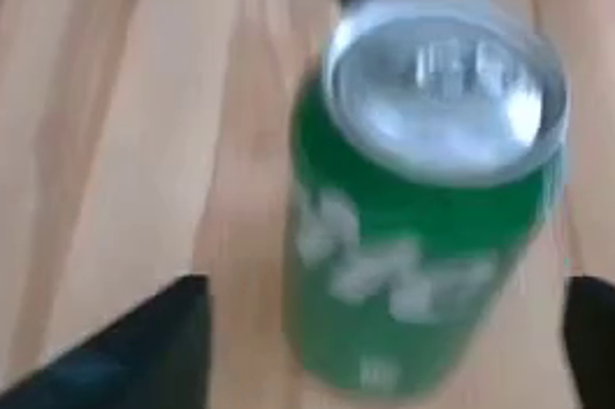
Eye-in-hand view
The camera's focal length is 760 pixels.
I'm about to grab the green Sprite can. How wide is it in metres? Tell me briefly.
=> The green Sprite can is roughly 0.058 m across.
What is the depth value of the green Sprite can in metres? Tell me briefly.
=> The distance between the lens and the green Sprite can is 0.157 m.
